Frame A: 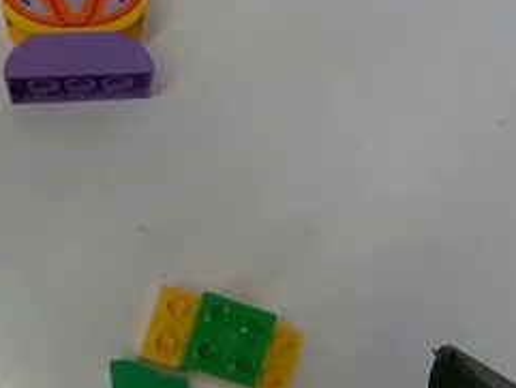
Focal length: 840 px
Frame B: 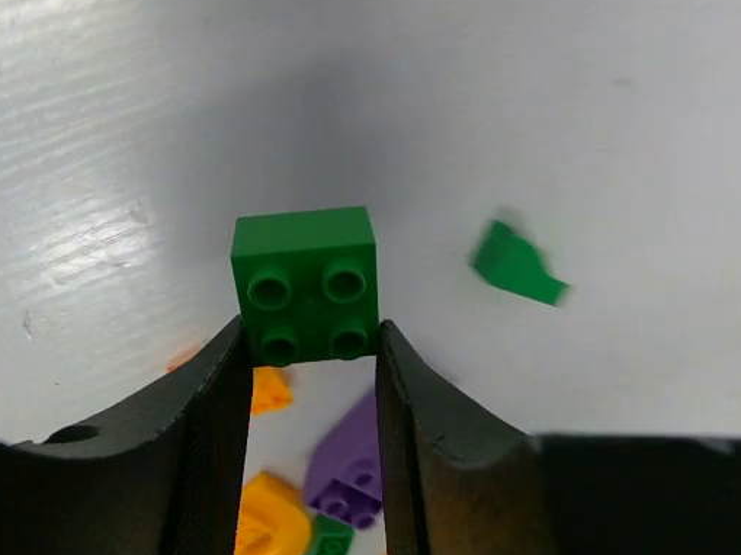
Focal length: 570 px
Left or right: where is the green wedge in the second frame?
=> right
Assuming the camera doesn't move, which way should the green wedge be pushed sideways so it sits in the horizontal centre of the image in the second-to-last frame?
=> right
